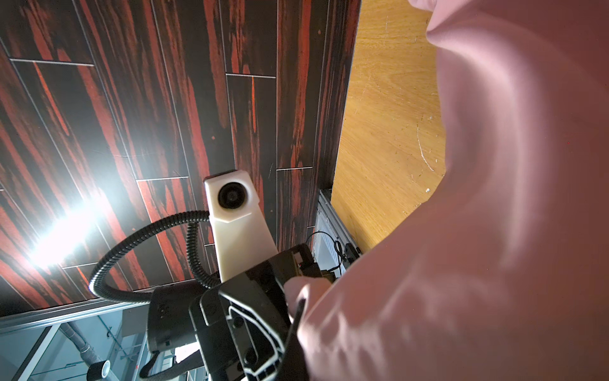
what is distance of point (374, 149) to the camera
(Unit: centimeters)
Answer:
42 centimeters or so.
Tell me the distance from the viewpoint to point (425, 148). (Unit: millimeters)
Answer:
That's 303 millimeters.
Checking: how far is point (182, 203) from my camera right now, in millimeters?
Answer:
I'd estimate 574 millimeters.
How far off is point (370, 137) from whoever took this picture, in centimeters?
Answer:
Approximately 42 centimeters.
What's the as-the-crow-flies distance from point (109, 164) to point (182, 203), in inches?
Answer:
I'd say 7 inches.
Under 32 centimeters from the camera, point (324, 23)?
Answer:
nope
